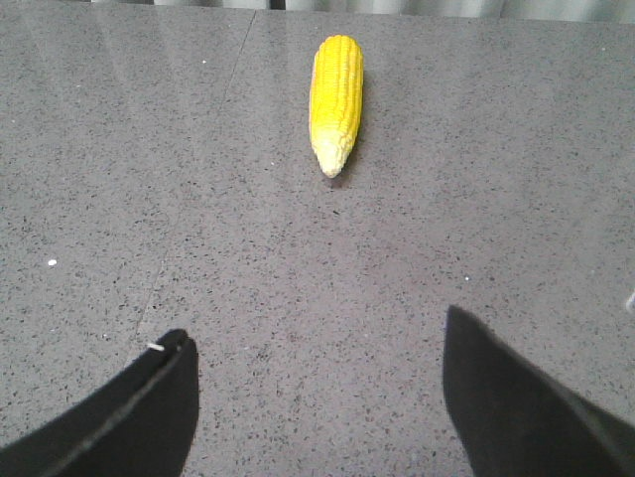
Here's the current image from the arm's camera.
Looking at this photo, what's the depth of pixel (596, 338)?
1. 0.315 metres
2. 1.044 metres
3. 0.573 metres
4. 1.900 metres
1. 0.315 metres
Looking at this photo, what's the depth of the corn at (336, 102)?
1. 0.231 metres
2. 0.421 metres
2. 0.421 metres
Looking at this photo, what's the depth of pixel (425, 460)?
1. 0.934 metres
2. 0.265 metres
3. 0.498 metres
2. 0.265 metres
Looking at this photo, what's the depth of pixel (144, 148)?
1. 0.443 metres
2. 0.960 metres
1. 0.443 metres
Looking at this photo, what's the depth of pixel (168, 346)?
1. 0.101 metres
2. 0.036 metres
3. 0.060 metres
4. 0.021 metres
1. 0.101 metres
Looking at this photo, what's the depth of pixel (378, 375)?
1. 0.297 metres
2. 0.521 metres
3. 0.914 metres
1. 0.297 metres
